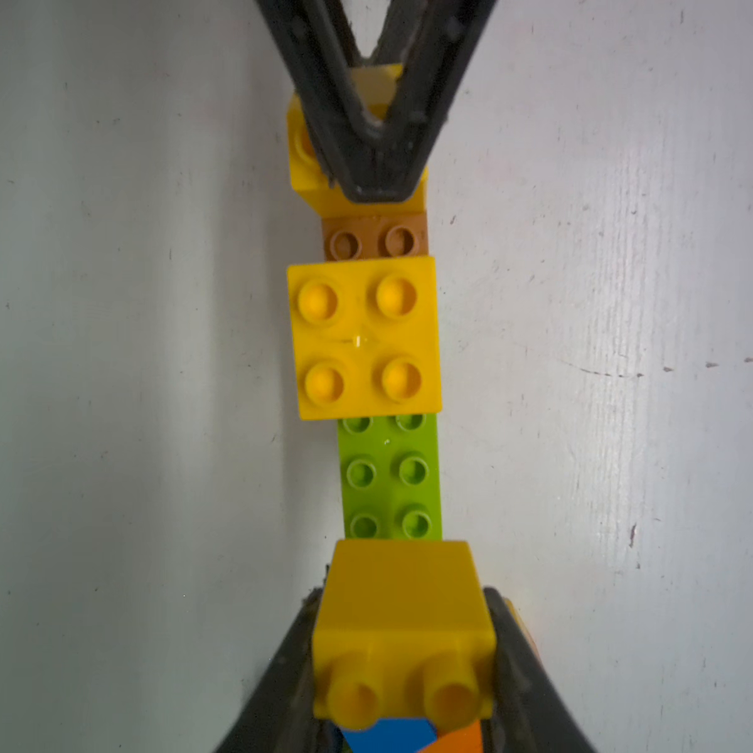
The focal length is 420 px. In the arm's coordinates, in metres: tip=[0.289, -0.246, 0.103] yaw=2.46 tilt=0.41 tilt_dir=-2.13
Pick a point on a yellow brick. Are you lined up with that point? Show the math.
Yellow brick: at (366, 338)
Spot straight below the gripper: (406, 610)
Gap right in the picture: about -0.010 m
Gap up in the picture: about 0.057 m
Picture right, in the arm's axes = (cos(yaw), sin(yaw)) = (cos(2.46), sin(2.46)) = (-0.777, 0.630)
Picture up, in the arm's axes = (-sin(yaw), cos(yaw)) = (-0.630, -0.777)
Move = gap right * picture right + gap up * picture up = -0.010 * (-0.777, 0.630) + 0.057 * (-0.630, -0.777) = (-0.028, -0.051) m
Goal = tip + move = (0.289, -0.246) + (-0.028, -0.051) = (0.261, -0.297) m
Distance to move = sqrt((-0.028)^2 + (-0.051)^2) = 0.058 m
Lined up (within 0.02 m)? 0.058 >= 0.02, so no
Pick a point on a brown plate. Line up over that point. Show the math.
Brown plate: at (376, 237)
Spot straight below the gripper: (406, 610)
Gap right in the picture: about -0.009 m
Gap up in the picture: about 0.082 m
Picture right, in the arm's axes = (cos(yaw), sin(yaw)) = (cos(2.46), sin(2.46)) = (-0.777, 0.630)
Picture up, in the arm's axes = (-sin(yaw), cos(yaw)) = (-0.630, -0.777)
Move = gap right * picture right + gap up * picture up = -0.009 * (-0.777, 0.630) + 0.082 * (-0.630, -0.777) = (-0.045, -0.069) m
Goal = tip + move = (0.289, -0.246) + (-0.045, -0.069) = (0.244, -0.315) m
Distance to move = sqrt((-0.045)^2 + (-0.069)^2) = 0.082 m
Lined up already (within 0.02 m)? 0.082 >= 0.02, so no
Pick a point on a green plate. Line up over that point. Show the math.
Green plate: at (392, 479)
Spot straight below the gripper: (406, 610)
Gap right in the picture: about -0.005 m
Gap up in the picture: about 0.022 m
Picture right, in the arm's axes = (cos(yaw), sin(yaw)) = (cos(2.46), sin(2.46)) = (-0.777, 0.630)
Picture up, in the arm's axes = (-sin(yaw), cos(yaw)) = (-0.630, -0.777)
Move = gap right * picture right + gap up * picture up = -0.005 * (-0.777, 0.630) + 0.022 * (-0.630, -0.777) = (-0.010, -0.020) m
Goal = tip + move = (0.289, -0.246) + (-0.010, -0.020) = (0.279, -0.266) m
Distance to move = sqrt((-0.010)^2 + (-0.020)^2) = 0.022 m
Lined up already (within 0.02 m)? 0.022 >= 0.02, so no
